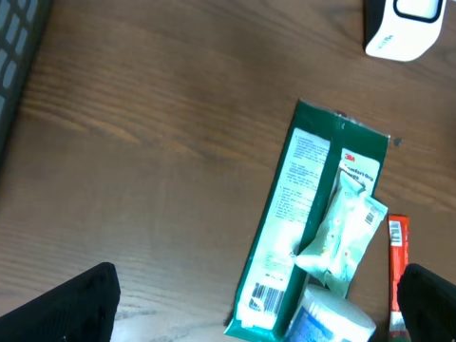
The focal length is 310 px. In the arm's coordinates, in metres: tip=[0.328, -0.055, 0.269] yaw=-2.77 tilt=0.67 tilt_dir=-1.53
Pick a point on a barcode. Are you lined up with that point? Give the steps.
Barcode: pixel (267, 295)
Going straight down, the gripper lands at: (195, 238)
Offset right in the image ≈ 0.084 m
Offset up in the image ≈ -0.065 m
Image right, in the arm's axes = (cos(yaw), sin(yaw)) = (cos(-2.77), sin(-2.77)) = (-0.932, -0.363)
Image up, in the arm's axes = (-sin(yaw), cos(yaw)) = (0.363, -0.932)
Move = offset right × image right + offset up × image up = 0.084 × (-0.932, -0.363) + (-0.065) × (0.363, -0.932) = (-0.102, 0.030) m
Target = tip + move = (0.328, -0.055) + (-0.102, 0.030) = (0.226, -0.025) m
Length of the move = √((-0.102)² + 0.030²) = 0.106 m
Lined up (within 0.02 m)? 0.106 ≥ 0.02, so no
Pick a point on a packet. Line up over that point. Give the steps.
Packet: pixel (331, 256)
Going straight down, the gripper lands at: (195, 238)
Offset right in the image ≈ 0.150 m
Offset up in the image ≈ -0.018 m
Image right, in the arm's axes = (cos(yaw), sin(yaw)) = (cos(-2.77), sin(-2.77)) = (-0.932, -0.363)
Image up, in the arm's axes = (-sin(yaw), cos(yaw)) = (0.363, -0.932)
Move = offset right × image right + offset up × image up = 0.150 × (-0.932, -0.363) + (-0.018) × (0.363, -0.932) = (-0.146, -0.038) m
Target = tip + move = (0.328, -0.055) + (-0.146, -0.038) = (0.182, -0.093) m
Length of the move = √((-0.146)² + (-0.038)²) = 0.151 m
Already lined up (within 0.02 m)? 0.151 ≥ 0.02, so no
